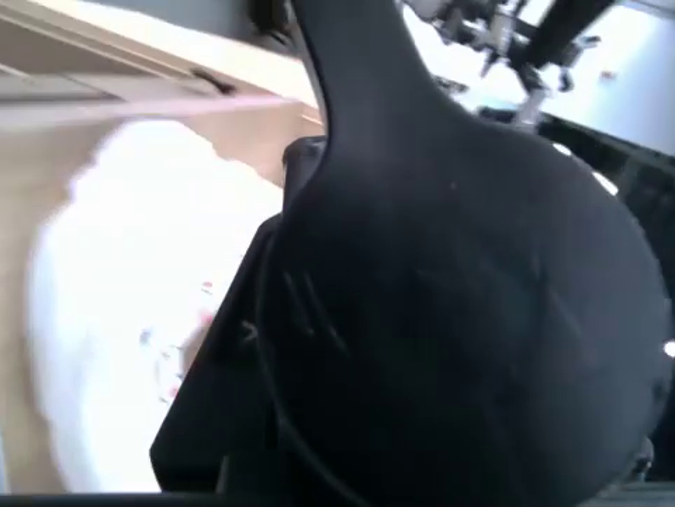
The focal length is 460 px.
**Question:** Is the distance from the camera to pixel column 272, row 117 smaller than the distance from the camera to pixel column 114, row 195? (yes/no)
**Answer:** No.

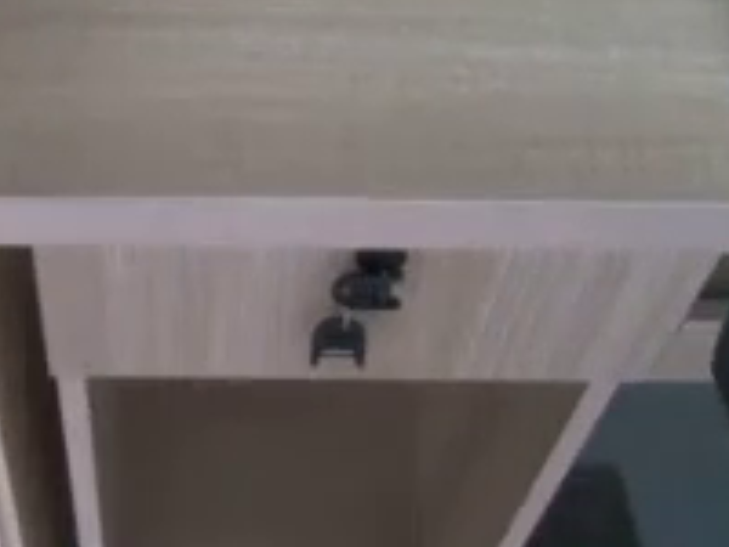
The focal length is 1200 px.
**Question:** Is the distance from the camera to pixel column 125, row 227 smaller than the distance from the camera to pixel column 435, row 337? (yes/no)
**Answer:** Yes.

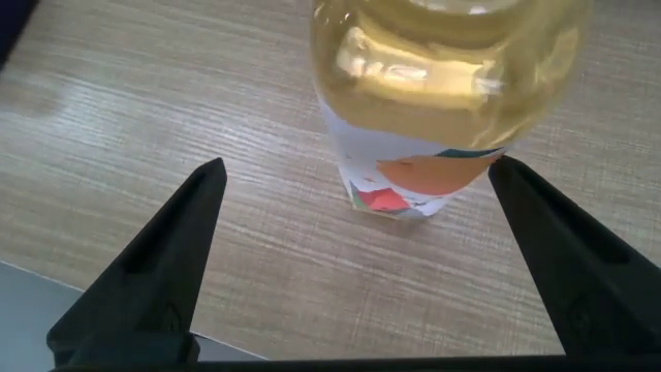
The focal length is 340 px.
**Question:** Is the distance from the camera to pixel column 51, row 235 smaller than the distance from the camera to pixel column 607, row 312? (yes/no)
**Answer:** No.

